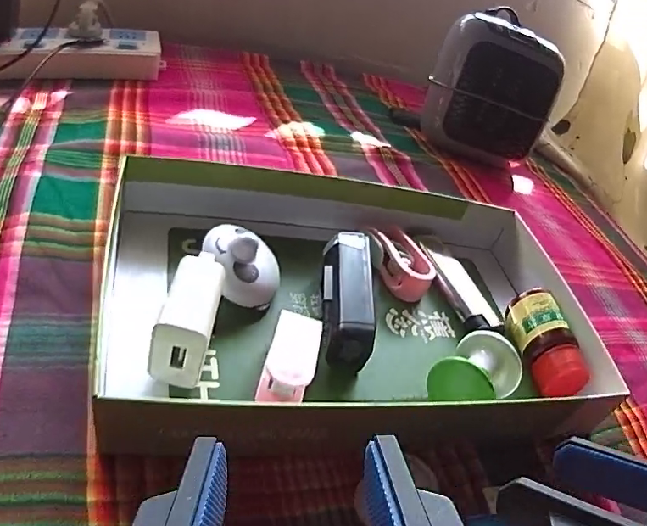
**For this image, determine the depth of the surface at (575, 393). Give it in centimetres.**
about 23.7 centimetres

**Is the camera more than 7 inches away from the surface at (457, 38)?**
yes

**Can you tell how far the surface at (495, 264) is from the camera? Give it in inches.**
about 13.2 inches

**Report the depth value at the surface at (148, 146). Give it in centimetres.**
about 31.9 centimetres

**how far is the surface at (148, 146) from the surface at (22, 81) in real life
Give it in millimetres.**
about 160 millimetres

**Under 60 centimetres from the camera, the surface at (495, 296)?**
yes

